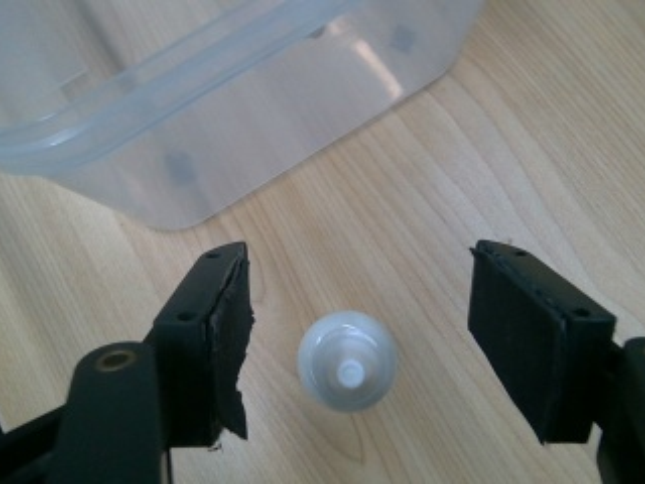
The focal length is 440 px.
How much is the distance from the point at <204, 315> to the spot at <347, 359>? Answer in mm. Reply in plain English.
Answer:
The distance from the point at <204, 315> to the spot at <347, 359> is 41 mm.
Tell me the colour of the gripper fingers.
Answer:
The gripper fingers are black.
hey which is further back, the point at <204, 315> or the point at <460, 198>
Reply in plain English.
Answer:
Between the point at <204, 315> and the point at <460, 198>, the object deeper in the scene is the point at <460, 198>.
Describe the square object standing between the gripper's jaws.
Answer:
The object between the jaws is not square but round, and it looks whitish and translucent.
What is the distance between the point at <313, 406> and the point at <442, 394>, measured point to point? Answer in mm. Reply in plain English.
Answer:
Straight-line distance, the point at <313, 406> to the point at <442, 394>: 52 mm.
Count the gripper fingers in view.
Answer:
Two gripper fingers.
Answer this for the image: the spot at <347, 359> closer to the camera than the point at <263, 323>?
Answer:
yes
